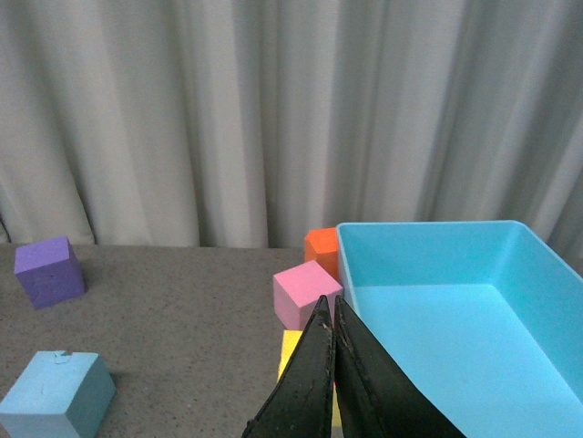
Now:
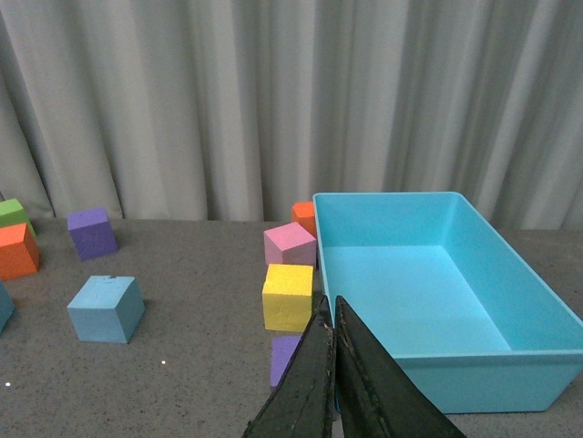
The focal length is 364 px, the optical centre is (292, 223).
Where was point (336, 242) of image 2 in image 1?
[364, 280]
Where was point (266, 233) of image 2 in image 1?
[276, 277]
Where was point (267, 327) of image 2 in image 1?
hidden
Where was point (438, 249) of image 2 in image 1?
[490, 289]
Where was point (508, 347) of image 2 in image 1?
out of view
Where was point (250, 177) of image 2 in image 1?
[253, 196]
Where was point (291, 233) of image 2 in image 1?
[308, 278]
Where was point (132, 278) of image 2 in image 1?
[95, 355]
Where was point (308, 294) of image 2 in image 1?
hidden
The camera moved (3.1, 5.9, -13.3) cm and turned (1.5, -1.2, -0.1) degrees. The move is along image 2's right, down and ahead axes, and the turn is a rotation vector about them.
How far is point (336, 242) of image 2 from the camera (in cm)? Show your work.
In image 1: (364, 280)
Lens distortion: small
With the camera's turn undone = (364, 280) rotated by (-1.5, 1.2, 0.1) degrees = (372, 290)
Parallax in y = 290 − 242 = 48 px
Pixels from centre = 290 − 223 = 67 px
Depth = (focal length × move down − pixels from centre × move ahead) ÷ parallax = (364 × 5.9 − 67 × (-13.3)) ÷ 48 = (2147.6 − (-891.1)) ÷ 48 = 3038.7 ÷ 48 = 63.3 cm
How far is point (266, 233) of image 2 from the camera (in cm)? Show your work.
In image 1: (276, 277)
Lens distortion: small
With the camera's turn undone = (276, 277) rotated by (-1.5, 1.2, 0.1) degrees = (283, 287)
Parallax in y = 287 − 233 = 54 px
Pixels from centre = 287 − 223 = 64 px
Depth = (focal length × move down − pixels from centre × move ahead) ÷ parallax = (364 × 5.9 − 64 × (-13.3)) ÷ 54 = (2147.6 − (-851.2)) ÷ 54 = 2998.8 ÷ 54 = 55.5 cm
